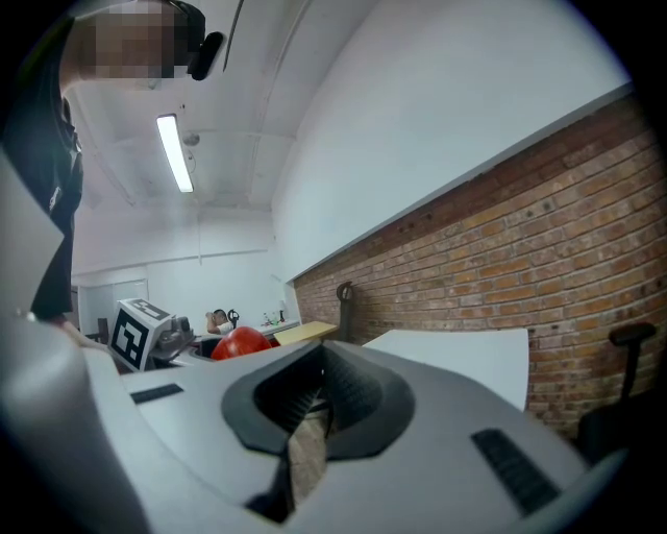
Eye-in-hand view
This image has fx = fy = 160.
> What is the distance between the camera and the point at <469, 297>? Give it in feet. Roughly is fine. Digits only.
2
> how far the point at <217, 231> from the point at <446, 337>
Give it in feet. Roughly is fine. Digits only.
10
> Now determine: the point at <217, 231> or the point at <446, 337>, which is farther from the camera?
point at <217, 231>
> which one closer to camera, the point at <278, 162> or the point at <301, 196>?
point at <301, 196>
